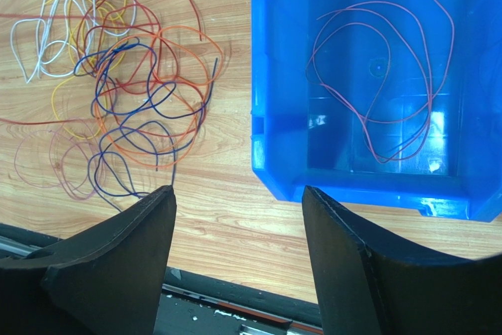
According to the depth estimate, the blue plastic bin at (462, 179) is 24.4 cm from the camera.
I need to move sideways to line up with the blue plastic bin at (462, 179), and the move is 17.2 cm to the right.
